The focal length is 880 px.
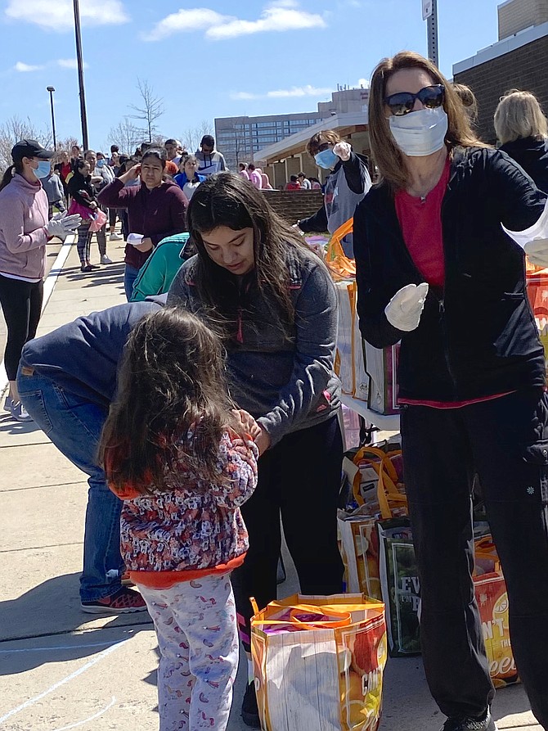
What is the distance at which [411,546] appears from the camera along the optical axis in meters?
3.13

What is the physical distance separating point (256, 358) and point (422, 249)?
2.21 feet

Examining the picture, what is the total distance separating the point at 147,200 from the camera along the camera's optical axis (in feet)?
22.4

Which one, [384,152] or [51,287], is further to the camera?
[51,287]

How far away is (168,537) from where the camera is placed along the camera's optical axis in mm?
2322

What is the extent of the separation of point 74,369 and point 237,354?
0.95 m

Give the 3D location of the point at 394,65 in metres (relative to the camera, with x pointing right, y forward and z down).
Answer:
(0.34, 2.46, -0.84)

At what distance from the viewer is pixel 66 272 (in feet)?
54.5

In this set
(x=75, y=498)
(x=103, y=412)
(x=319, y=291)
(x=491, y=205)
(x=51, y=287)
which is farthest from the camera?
(x=51, y=287)

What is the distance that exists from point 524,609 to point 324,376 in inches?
35.6

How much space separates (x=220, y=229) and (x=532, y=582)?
133 cm

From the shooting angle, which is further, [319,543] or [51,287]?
[51,287]

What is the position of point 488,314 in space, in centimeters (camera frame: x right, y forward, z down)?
(56, 231, -13)

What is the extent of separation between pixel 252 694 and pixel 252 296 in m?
1.29

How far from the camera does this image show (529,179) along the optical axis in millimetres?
2348

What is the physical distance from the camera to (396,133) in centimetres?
241

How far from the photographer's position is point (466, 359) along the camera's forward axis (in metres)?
2.32

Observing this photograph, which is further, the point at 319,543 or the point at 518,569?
the point at 319,543

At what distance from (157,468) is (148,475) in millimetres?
31

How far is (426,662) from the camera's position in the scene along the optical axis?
257 centimetres

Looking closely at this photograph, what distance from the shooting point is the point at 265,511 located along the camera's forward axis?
9.48ft

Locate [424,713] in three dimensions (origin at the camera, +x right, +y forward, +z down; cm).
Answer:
(48, 284, 112)

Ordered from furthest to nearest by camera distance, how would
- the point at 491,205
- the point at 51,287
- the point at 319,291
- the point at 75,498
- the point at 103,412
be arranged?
1. the point at 51,287
2. the point at 75,498
3. the point at 103,412
4. the point at 319,291
5. the point at 491,205
